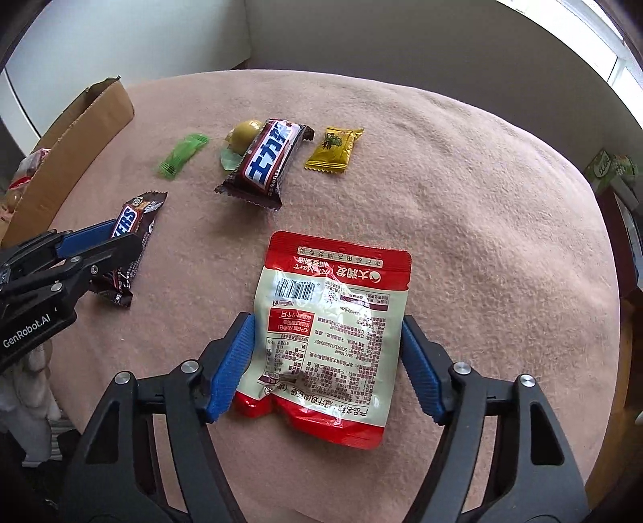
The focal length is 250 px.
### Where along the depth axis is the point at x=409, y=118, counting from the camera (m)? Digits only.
0.181

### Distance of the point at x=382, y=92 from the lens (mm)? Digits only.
200

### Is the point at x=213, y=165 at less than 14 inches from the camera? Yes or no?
Yes

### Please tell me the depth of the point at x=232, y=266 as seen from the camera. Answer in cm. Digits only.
13.0

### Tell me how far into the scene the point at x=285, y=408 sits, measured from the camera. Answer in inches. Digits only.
3.7

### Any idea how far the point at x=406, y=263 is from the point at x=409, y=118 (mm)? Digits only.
140

